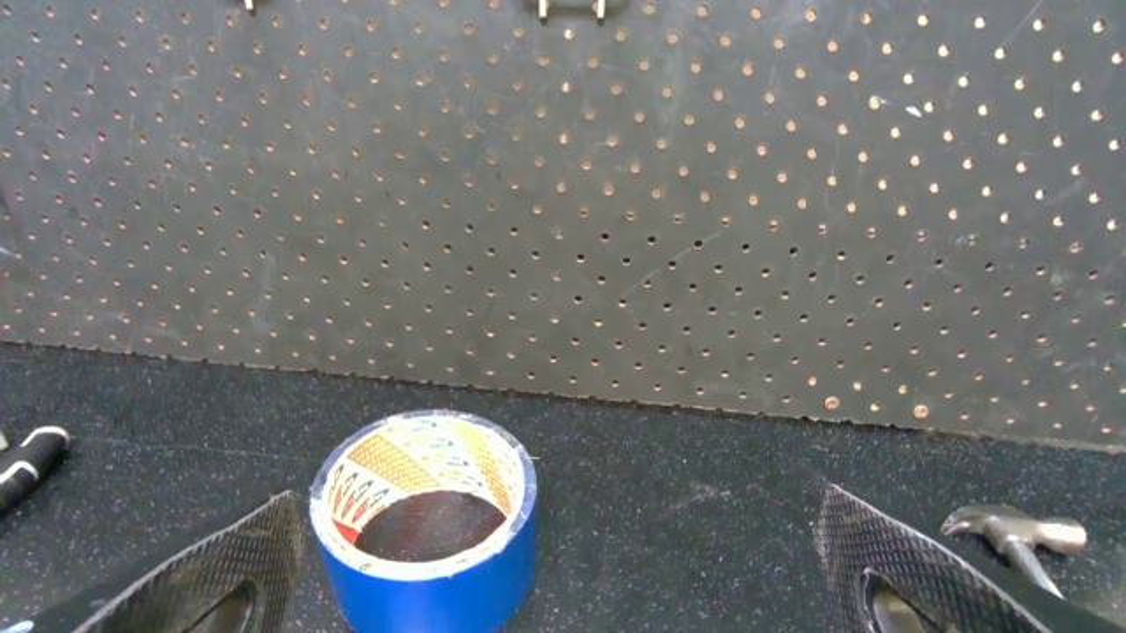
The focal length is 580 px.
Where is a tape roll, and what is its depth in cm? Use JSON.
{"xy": [424, 486], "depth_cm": 29.0}
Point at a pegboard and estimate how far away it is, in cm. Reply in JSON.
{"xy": [729, 204], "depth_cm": 30.3}
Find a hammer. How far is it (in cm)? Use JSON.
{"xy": [1014, 533], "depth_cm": 26.1}
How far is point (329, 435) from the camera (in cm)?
32.9
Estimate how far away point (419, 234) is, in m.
0.33
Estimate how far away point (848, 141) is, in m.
0.28
